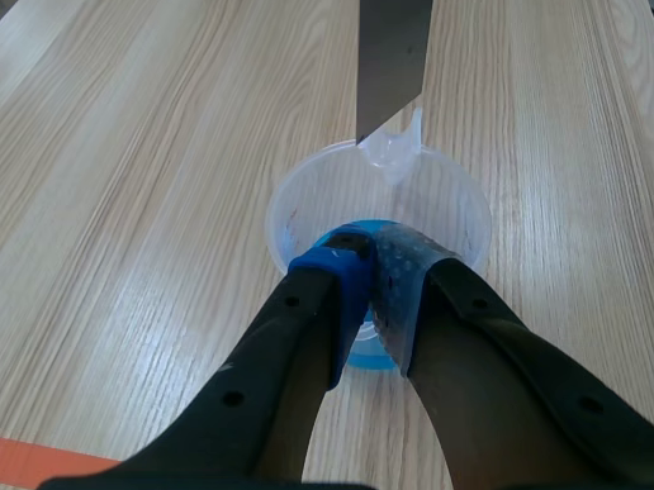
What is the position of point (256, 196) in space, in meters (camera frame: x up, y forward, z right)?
(0.032, 0.335, -0.047)

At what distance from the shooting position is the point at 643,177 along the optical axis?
32.5cm

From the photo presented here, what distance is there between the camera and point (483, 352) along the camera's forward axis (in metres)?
0.081

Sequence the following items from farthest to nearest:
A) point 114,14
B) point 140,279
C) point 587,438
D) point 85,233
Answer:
1. point 114,14
2. point 85,233
3. point 140,279
4. point 587,438

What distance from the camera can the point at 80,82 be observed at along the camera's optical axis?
0.422 m

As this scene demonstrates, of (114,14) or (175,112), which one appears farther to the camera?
(114,14)

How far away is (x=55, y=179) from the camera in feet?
1.168

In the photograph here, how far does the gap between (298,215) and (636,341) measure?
7.54 inches

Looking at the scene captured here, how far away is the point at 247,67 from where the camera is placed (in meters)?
0.419

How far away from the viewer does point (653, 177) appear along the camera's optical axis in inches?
12.76

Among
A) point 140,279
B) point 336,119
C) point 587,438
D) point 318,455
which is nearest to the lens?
point 587,438

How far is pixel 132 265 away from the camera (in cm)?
30.8

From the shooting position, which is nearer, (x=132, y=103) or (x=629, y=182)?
(x=629, y=182)

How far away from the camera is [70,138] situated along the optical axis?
1.250 feet

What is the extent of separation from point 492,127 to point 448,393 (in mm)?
304

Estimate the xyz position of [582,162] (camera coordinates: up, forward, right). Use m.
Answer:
(0.055, 0.335, 0.172)

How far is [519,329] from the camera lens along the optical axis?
0.081 m

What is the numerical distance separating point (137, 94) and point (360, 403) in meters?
0.310

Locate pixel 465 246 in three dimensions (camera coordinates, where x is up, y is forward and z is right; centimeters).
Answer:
(-0.1, 20.1, 5.6)

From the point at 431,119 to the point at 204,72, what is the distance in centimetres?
19.3

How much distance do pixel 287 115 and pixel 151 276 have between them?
6.33 inches

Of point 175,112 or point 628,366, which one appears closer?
point 628,366

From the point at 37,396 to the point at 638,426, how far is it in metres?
0.284
